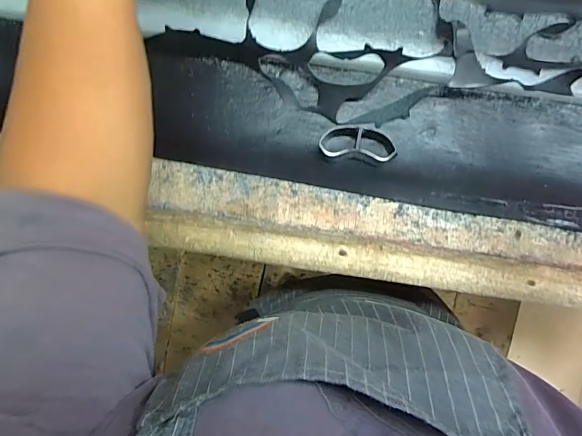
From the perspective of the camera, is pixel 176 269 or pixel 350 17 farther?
pixel 176 269

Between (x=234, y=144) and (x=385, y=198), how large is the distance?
0.188 meters

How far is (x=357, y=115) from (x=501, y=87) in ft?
0.514

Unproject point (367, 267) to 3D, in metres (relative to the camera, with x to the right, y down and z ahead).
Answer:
(0.082, 0.053, 0.432)

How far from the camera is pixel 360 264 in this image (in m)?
0.432

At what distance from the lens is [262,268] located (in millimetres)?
1369

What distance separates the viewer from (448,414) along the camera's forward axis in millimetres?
229

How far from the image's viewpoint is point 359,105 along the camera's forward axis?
479 millimetres

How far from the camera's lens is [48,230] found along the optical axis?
0.255 metres

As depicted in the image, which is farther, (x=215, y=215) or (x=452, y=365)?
(x=215, y=215)

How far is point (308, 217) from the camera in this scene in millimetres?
475

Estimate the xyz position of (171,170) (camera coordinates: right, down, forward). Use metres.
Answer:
(-0.139, -0.055, 0.483)

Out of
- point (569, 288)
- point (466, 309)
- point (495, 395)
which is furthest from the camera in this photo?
point (466, 309)

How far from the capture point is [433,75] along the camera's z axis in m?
0.441

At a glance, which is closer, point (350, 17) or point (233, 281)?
point (350, 17)

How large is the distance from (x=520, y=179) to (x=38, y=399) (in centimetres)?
48.2

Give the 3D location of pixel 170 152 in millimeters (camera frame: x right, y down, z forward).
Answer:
(-142, -78, 490)

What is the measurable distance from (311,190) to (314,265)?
9.1 centimetres

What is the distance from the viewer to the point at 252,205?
1.571 ft

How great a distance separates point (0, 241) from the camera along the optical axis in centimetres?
25.1

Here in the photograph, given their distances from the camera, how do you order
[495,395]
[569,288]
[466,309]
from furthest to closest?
[466,309] > [569,288] > [495,395]

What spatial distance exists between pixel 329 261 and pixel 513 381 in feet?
0.709

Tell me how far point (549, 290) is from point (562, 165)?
0.149 meters
